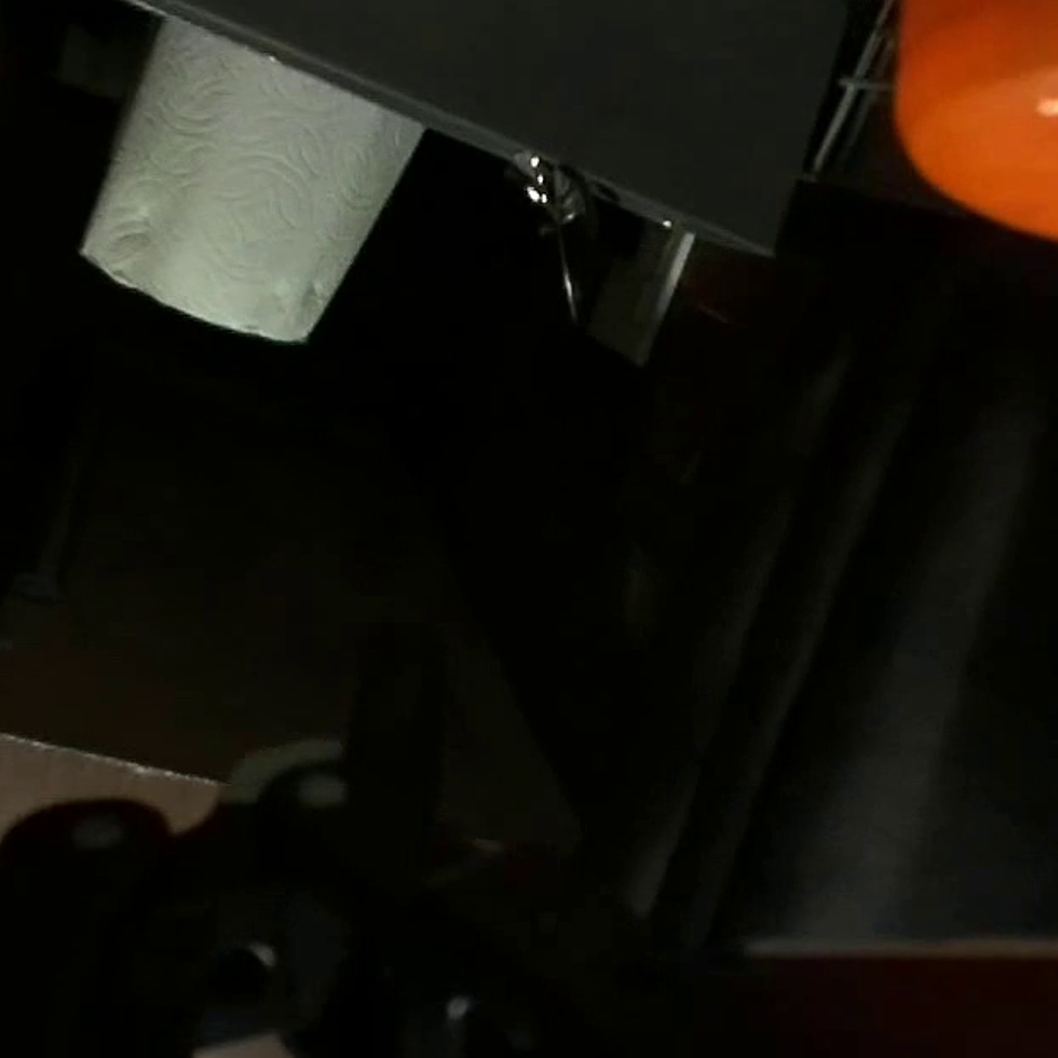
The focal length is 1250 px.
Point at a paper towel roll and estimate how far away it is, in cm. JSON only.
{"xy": [262, 159], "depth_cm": 60.3}
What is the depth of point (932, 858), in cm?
38.3
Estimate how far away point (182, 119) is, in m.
0.599
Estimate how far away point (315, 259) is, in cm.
64.1
